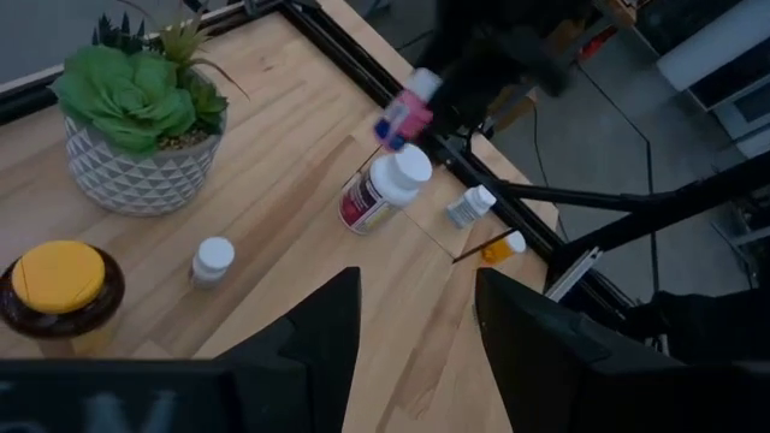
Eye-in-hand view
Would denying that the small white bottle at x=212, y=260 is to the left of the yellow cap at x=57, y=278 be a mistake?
No

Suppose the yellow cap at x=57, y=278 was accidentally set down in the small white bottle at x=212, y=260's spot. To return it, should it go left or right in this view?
Left

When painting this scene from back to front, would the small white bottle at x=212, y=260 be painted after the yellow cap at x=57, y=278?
No

